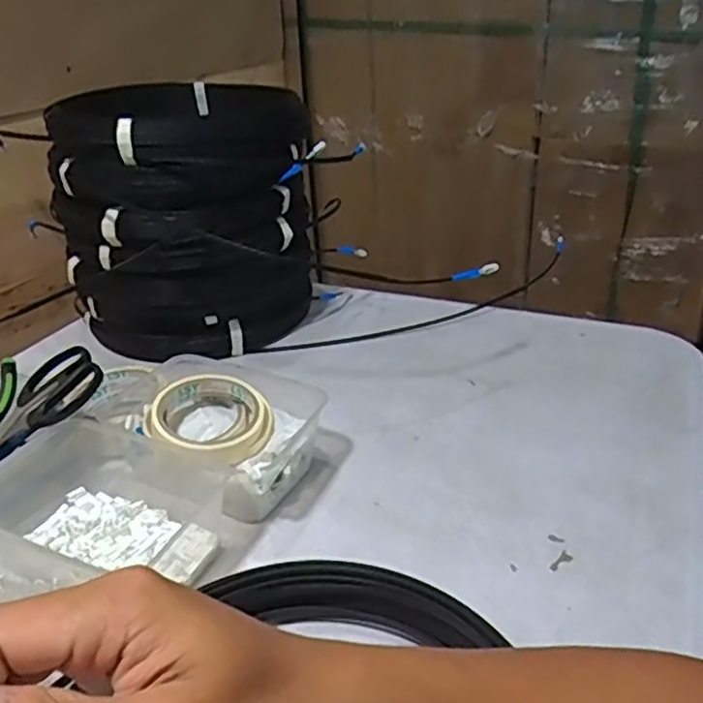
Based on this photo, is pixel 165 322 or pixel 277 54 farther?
pixel 277 54

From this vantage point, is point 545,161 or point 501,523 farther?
point 545,161

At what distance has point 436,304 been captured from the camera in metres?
0.904

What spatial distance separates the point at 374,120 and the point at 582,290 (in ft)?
1.789

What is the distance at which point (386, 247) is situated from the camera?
1.537m

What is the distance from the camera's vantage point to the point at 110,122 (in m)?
0.651

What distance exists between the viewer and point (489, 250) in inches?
56.80

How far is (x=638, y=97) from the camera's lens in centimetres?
118.9

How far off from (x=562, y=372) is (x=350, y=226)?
2.948 ft

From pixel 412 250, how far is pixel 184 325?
853 millimetres

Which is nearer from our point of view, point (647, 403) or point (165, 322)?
point (647, 403)

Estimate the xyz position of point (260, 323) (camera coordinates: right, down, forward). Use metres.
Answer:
(-0.104, -0.032, 0.791)

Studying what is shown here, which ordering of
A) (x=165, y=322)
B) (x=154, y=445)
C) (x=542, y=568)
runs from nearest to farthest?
(x=542, y=568), (x=154, y=445), (x=165, y=322)

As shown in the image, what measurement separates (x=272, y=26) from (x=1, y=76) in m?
0.642

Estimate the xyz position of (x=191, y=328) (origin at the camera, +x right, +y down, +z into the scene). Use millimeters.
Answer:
(-176, -25, 758)

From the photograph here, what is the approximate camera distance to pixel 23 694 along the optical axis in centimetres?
19.9

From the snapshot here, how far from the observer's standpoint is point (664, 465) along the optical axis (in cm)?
59.3

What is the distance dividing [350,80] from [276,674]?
4.408ft

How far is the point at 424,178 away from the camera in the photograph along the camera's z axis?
4.683 ft

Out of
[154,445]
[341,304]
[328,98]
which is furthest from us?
[328,98]

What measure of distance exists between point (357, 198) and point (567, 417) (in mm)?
959

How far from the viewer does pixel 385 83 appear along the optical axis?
1.365 meters

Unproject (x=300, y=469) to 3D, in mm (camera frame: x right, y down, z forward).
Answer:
(-43, 100, 588)
